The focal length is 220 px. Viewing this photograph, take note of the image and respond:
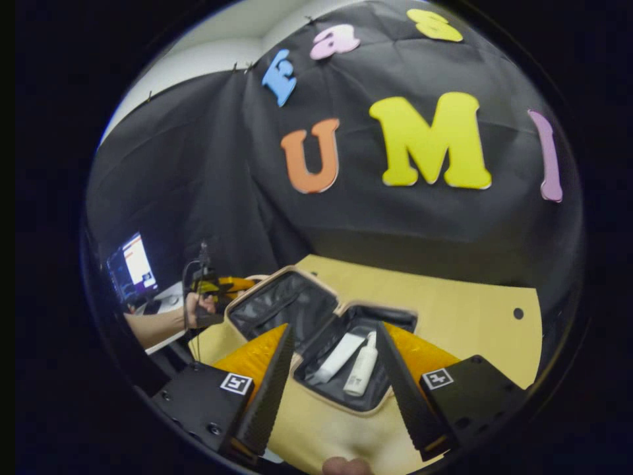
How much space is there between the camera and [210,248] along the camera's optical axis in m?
0.958

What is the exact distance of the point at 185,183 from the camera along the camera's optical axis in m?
0.826

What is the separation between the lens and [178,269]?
3.411ft

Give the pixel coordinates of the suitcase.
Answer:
[252,291]

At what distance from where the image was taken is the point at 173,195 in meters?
0.857

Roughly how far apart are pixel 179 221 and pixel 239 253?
37.5 centimetres

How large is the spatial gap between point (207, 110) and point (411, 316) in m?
1.095

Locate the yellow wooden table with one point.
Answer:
(463, 310)

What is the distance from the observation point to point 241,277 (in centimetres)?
100.2

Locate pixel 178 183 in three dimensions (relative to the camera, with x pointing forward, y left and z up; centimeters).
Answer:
(82.9, 63.9, 29.9)

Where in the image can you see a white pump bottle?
(363, 366)

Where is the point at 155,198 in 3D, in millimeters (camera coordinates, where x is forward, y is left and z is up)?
(873, 833, 251)

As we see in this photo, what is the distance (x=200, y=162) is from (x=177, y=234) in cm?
43.9

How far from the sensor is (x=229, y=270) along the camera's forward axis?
0.996 meters

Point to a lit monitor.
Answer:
(130, 267)

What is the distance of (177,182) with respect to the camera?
0.827 m

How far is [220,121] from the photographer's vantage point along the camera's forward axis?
0.687 metres

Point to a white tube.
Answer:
(335,357)
